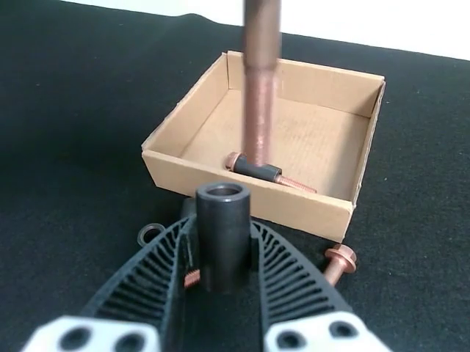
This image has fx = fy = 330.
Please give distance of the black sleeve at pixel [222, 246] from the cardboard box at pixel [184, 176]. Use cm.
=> About 13.0 cm.
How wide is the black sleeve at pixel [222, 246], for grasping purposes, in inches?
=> About 0.7 in across.
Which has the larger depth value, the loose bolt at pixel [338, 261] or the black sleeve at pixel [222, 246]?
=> I think the loose bolt.
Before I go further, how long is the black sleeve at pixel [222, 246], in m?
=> I'd guess 0.039 m.
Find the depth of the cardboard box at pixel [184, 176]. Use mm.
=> Maybe 240 mm.
